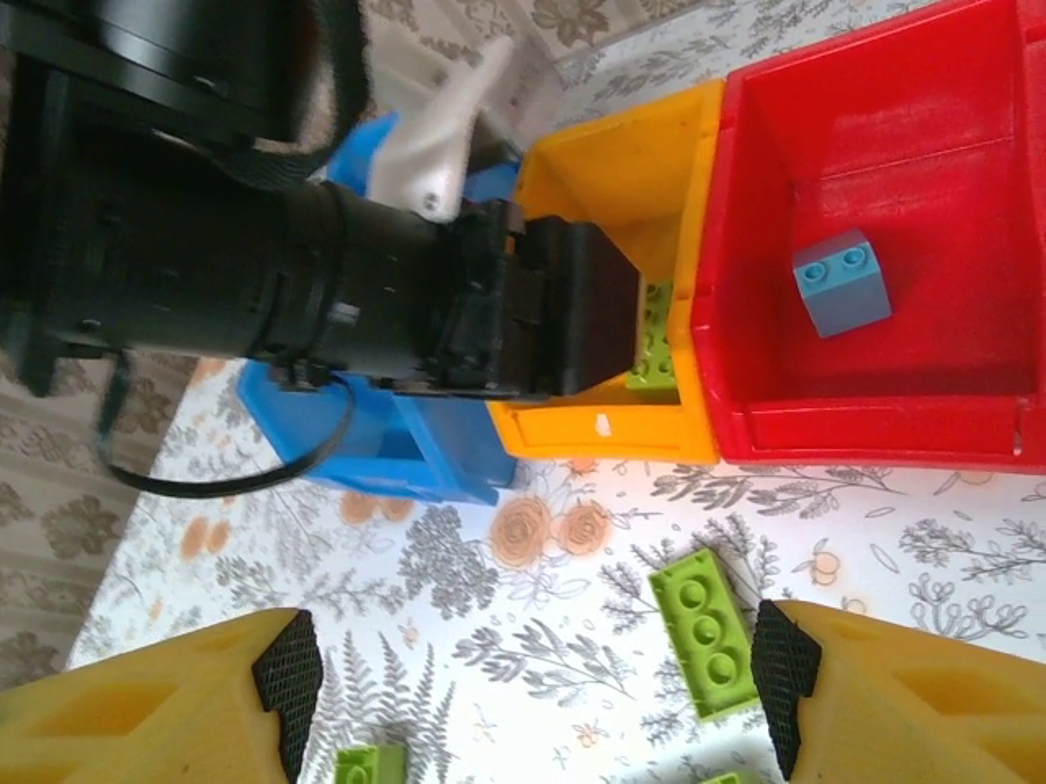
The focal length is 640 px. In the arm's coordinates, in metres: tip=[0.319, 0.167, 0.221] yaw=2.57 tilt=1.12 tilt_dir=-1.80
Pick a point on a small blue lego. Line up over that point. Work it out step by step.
Small blue lego: pixel (837, 270)
Spot straight below the gripper: (850, 728)
Offset right in the picture ≈ 0.051 m (as if seen from straight overhead; perspective puts the point's pixel left of the landing spot)
Offset up in the picture ≈ 0.167 m
Picture right, in the arm's axes = (cos(yaw), sin(yaw)) = (cos(2.57), sin(2.57)) = (-0.841, 0.541)
Picture up, in the arm's axes = (-sin(yaw), cos(yaw)) = (-0.541, -0.841)
Move = offset right × picture right + offset up × picture up = 0.051 × (-0.841, 0.541) + 0.167 × (-0.541, -0.841) = (-0.133, -0.113) m
Goal = tip + move = (0.319, 0.167) + (-0.133, -0.113) = (0.186, 0.054) m
Distance to move = √((-0.133)² + (-0.113)²) = 0.175 m
Lined up before the move (within 0.02 m)? 0.175 ≥ 0.02, so no
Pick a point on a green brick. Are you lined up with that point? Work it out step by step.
Green brick: pixel (706, 628)
Spot straight below the gripper: (850, 728)
Offset right in the picture ≈ -0.045 m
Offset up in the picture ≈ 0.041 m
Picture right, in the arm's axes = (cos(yaw), sin(yaw)) = (cos(2.57), sin(2.57)) = (-0.841, 0.541)
Picture up, in the arm's axes = (-sin(yaw), cos(yaw)) = (-0.541, -0.841)
Move = offset right × picture right + offset up × picture up = -0.045 × (-0.841, 0.541) + 0.041 × (-0.541, -0.841) = (0.016, -0.059) m
Goal = tip + move = (0.319, 0.167) + (0.016, -0.059) = (0.335, 0.108) m
Distance to move = √(0.016² + (-0.059)²) = 0.061 m
Lined up (within 0.02 m)? 0.061 ≥ 0.02, so no
